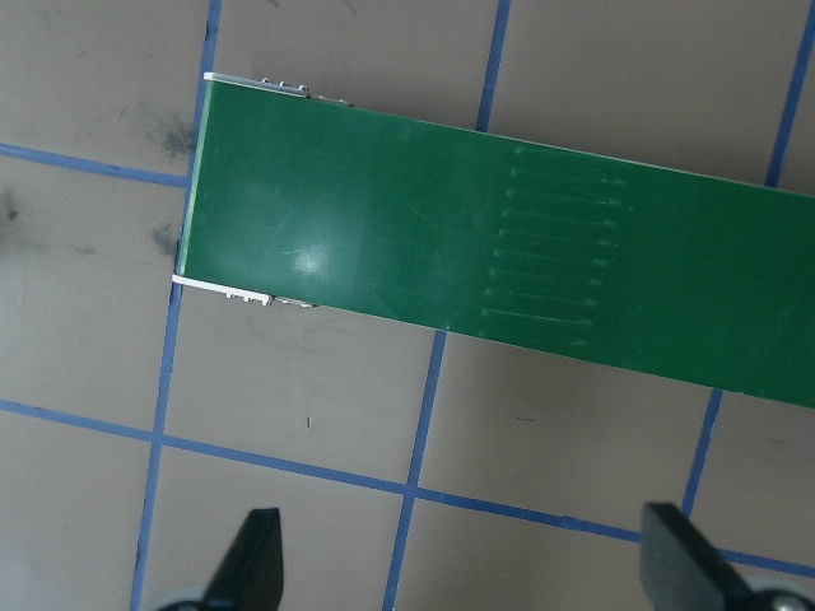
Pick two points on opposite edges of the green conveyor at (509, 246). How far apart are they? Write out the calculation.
Physical size ≈ 14.5 cm
Endpoints: (492, 338), (530, 143)
Size in the image = sqrt((530 - 492)^2 + (338 - 143)^2) = 199 px
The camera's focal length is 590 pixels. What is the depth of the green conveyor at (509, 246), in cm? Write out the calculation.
Distance = focal length * physical size / size in the image = 590 * 14.5 / 199 = 43.0 cm
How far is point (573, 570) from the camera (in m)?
0.531
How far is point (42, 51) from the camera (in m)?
0.520
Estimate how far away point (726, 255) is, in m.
0.421
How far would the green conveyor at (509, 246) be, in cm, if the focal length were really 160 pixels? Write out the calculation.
Distance = focal length * physical size / size in the image = 160 * 14.5 / 199 = 11.7 cm
